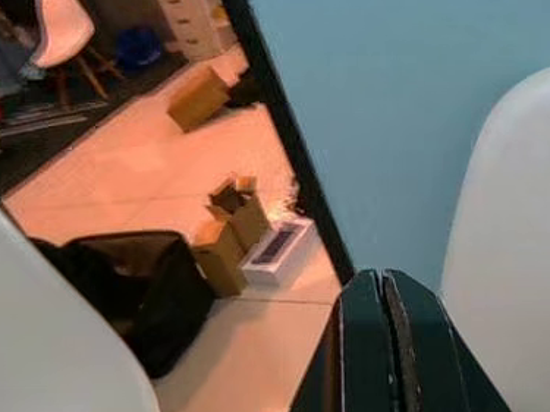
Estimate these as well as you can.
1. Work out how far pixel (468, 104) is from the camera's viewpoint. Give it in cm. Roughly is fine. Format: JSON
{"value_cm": 42}
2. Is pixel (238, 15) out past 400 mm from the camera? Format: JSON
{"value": true}
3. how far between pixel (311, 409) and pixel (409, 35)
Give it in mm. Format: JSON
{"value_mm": 382}
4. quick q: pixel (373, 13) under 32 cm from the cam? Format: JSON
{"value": false}
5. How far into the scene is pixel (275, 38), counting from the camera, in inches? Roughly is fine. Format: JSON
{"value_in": 19}
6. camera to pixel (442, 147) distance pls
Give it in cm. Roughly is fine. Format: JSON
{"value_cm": 45}
